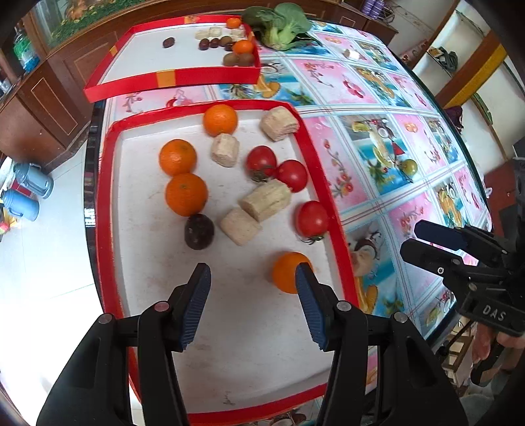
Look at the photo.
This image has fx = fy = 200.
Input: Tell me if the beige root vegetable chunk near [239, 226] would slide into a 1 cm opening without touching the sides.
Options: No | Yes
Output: No
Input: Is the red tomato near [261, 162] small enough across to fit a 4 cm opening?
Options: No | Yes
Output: Yes
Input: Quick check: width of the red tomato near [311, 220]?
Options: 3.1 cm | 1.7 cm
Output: 3.1 cm
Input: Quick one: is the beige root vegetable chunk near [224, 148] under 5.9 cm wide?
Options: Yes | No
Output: Yes
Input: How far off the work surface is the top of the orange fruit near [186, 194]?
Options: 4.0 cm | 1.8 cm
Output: 4.0 cm
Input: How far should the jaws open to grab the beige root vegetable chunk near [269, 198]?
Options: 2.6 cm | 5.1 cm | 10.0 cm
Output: 2.6 cm
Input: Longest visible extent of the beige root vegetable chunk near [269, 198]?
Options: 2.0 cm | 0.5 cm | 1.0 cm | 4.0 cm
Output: 4.0 cm
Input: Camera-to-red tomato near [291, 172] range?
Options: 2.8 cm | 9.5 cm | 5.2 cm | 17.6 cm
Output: 17.6 cm
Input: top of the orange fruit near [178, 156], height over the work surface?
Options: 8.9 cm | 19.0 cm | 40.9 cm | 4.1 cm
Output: 4.1 cm
